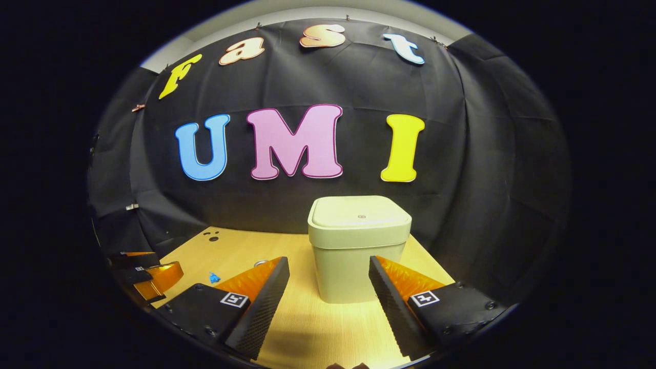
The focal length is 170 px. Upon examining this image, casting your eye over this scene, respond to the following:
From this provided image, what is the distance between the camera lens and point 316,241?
0.898ft

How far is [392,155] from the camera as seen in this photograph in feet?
1.831

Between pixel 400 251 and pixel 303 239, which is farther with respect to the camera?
pixel 303 239

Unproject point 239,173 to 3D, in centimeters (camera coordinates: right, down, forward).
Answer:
(-35.6, -7.2, 58.6)

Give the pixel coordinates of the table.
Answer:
[318,328]

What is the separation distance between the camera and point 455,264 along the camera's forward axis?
0.528 meters

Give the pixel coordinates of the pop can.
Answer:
[261, 262]

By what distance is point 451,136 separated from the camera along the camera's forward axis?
1.690ft

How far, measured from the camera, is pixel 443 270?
365 millimetres

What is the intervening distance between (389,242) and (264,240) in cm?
60.8

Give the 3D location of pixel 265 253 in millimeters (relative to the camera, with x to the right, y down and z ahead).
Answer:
(-254, 295, 583)

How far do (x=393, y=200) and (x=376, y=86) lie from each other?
508mm

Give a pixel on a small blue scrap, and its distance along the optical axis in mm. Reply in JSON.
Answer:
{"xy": [213, 278], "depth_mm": 380}

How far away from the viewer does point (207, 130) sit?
497mm

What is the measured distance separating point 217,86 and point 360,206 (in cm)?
75.7

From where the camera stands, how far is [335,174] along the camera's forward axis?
592 millimetres

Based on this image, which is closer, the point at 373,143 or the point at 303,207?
the point at 373,143

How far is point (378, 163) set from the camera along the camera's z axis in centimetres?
57.5

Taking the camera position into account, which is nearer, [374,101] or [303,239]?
[374,101]

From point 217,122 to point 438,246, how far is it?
1204 millimetres
